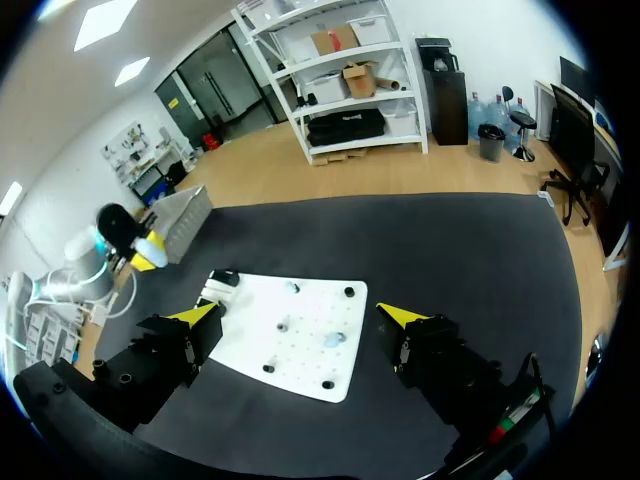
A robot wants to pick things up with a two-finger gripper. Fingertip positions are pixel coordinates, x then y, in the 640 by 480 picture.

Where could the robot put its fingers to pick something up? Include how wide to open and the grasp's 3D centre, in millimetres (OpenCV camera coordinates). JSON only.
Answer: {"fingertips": [[223, 290], [234, 269]], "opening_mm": 44, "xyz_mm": [-139, 83, 358]}

